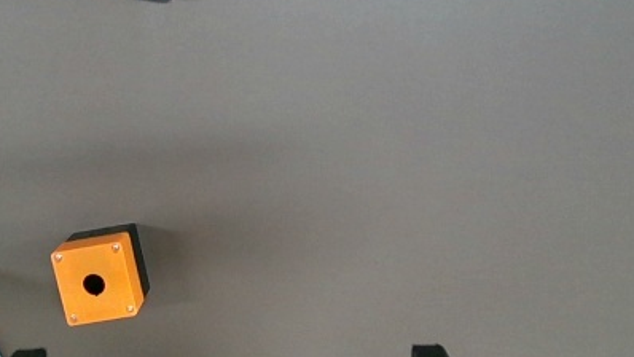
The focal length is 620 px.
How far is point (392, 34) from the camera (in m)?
0.627
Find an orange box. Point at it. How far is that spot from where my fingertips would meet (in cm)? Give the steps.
Where the fingertips would meet: pixel (230, 356), depth ≈ 16.4 cm
Orange box: pixel (99, 268), depth ≈ 60.8 cm
Forward = object depth - fingertip depth = 60.8 - 16.4 = 44.4 cm
Right of the fingertips ≈ -15.9 cm
Down from the fingertips ≈ 7.5 cm
Straight-line distance = √(forward² + right² + down²) = √(44.4² + (-15.9)² + 7.5²) = 47.8 cm
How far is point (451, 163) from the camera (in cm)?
64.7
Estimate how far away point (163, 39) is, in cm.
63.4
